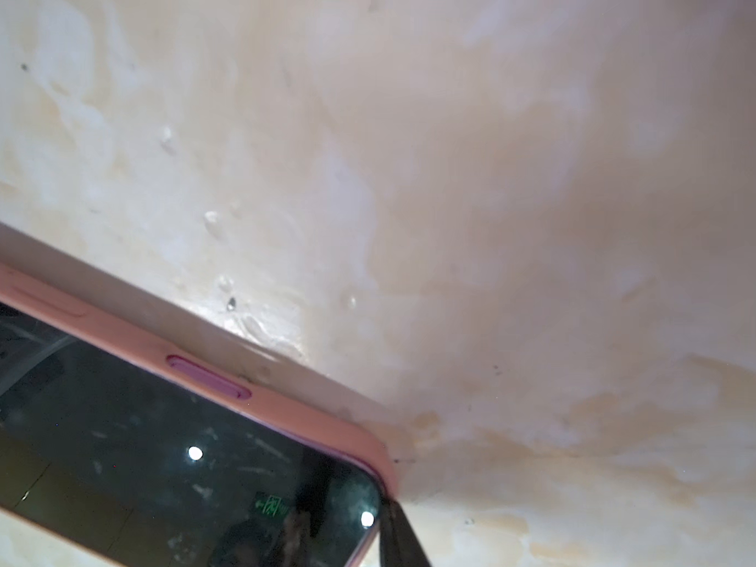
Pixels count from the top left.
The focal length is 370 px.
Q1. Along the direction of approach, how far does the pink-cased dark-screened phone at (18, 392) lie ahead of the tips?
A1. 0.008 metres

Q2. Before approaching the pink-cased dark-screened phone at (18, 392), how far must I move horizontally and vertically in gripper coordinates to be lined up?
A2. 0.073 metres left, then 0.034 metres up

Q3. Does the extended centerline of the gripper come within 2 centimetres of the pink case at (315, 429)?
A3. no

